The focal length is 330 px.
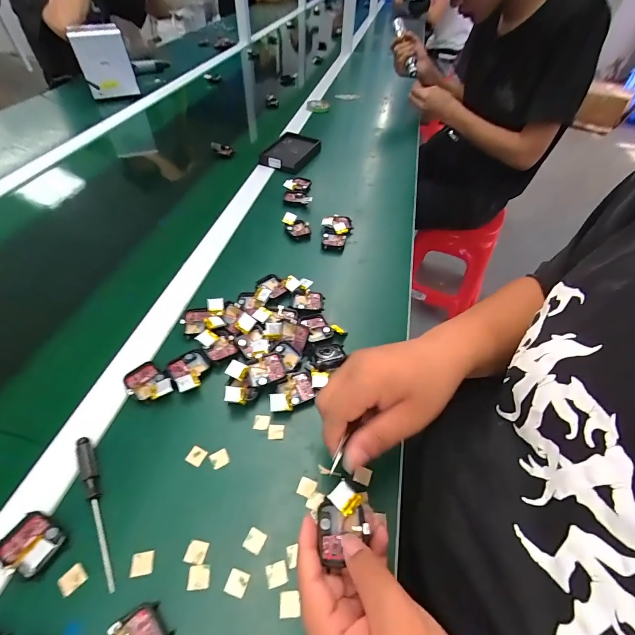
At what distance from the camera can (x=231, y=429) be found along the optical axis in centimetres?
34.6

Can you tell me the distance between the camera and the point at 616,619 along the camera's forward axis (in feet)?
0.555

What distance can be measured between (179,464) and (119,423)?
0.252 feet

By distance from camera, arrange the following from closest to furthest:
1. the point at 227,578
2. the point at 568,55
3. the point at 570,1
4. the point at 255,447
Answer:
the point at 227,578
the point at 255,447
the point at 570,1
the point at 568,55

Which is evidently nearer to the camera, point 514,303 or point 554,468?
point 554,468

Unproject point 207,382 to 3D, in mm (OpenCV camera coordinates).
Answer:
(-124, 73, 374)

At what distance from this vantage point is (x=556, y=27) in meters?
0.679

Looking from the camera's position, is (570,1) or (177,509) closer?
(177,509)

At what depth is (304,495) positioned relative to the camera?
31.0 centimetres

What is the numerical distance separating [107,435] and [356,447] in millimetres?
248

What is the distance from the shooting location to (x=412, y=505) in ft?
0.988

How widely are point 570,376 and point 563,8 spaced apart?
836 millimetres

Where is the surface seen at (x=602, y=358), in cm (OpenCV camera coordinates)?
(18.3, 2.6, 21.4)

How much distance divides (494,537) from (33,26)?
1.739 m

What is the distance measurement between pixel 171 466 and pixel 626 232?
0.423 meters

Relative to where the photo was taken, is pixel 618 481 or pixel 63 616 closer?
pixel 618 481

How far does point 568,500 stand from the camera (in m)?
0.210

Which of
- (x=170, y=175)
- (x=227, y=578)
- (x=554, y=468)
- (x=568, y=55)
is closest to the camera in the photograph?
(x=554, y=468)

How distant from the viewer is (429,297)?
4.434 ft

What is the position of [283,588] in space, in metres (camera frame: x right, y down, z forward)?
(-0.027, 0.216, 0.266)

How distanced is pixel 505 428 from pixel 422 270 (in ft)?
4.500

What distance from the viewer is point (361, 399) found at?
256 mm

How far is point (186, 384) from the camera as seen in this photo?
358 mm
